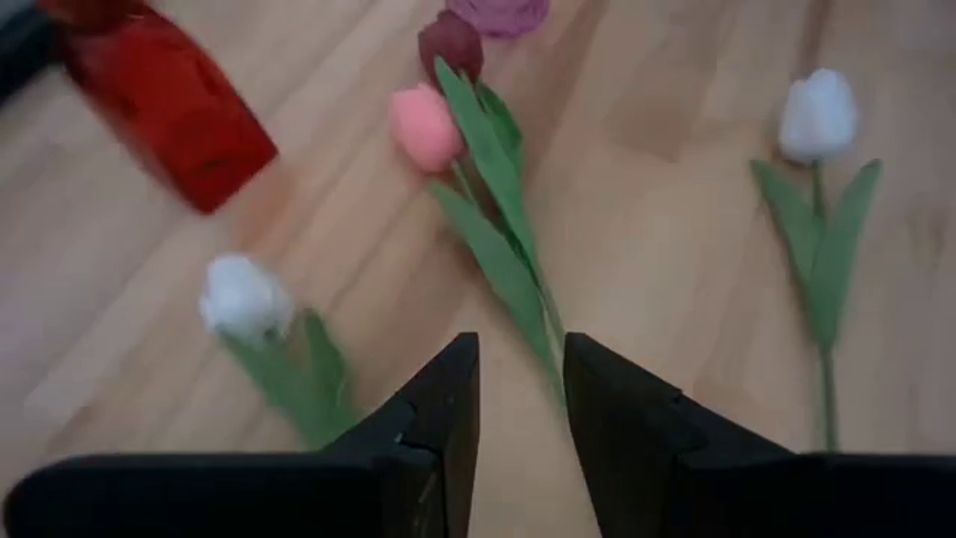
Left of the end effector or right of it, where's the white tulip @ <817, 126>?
right
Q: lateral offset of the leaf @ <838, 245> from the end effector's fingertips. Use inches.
right: 6.6 in
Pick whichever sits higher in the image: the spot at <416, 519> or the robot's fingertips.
the robot's fingertips
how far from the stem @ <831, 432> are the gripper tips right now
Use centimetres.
about 17.9 cm
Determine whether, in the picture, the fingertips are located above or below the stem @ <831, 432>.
above
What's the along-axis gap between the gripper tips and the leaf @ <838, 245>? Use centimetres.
about 13.4 cm
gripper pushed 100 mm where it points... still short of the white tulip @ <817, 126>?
yes
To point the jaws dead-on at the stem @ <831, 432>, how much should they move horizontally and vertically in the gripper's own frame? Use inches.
right: 5.6 in and down: 3.2 in
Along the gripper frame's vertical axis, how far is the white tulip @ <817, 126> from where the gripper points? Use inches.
up: 1.7 in
